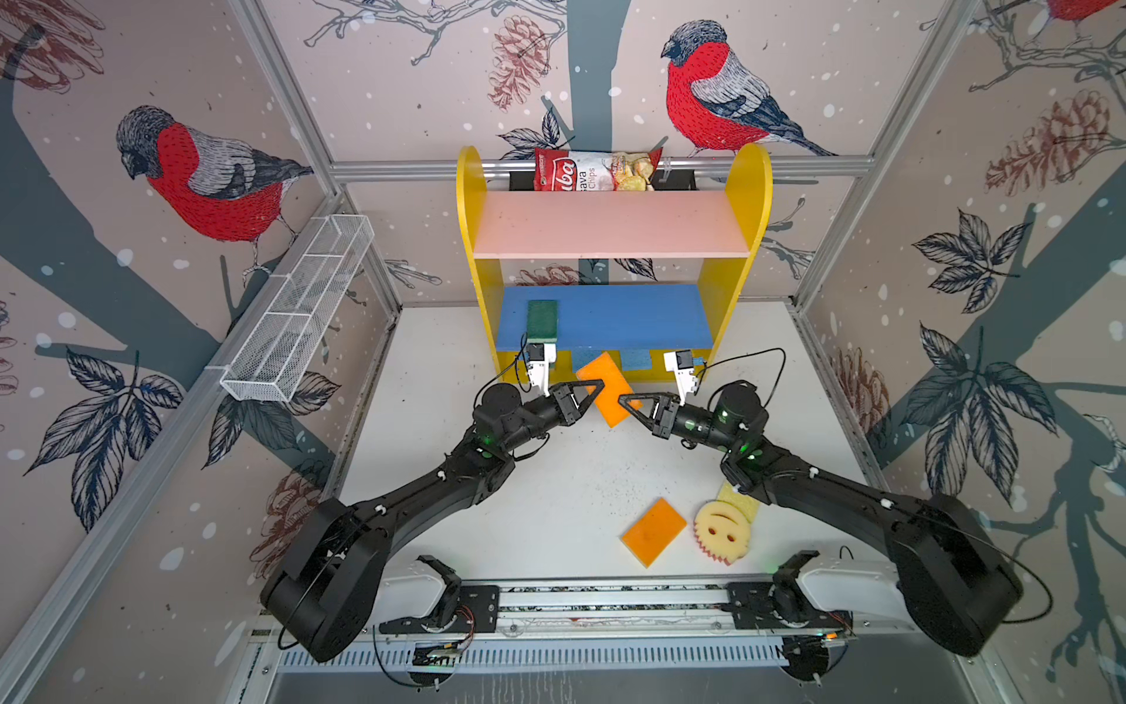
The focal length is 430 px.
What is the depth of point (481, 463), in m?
0.630
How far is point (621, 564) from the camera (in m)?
0.810
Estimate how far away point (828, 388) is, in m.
1.071
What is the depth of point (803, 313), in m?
1.275
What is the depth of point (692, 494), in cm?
88.0
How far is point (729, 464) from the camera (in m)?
0.643
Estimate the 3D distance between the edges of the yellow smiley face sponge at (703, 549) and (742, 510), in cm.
10.7
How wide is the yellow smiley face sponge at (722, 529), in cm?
11.4
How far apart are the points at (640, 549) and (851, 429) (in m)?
0.609
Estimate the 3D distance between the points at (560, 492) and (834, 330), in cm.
82.5
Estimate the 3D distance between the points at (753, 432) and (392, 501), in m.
0.490
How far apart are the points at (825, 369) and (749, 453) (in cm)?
64.1
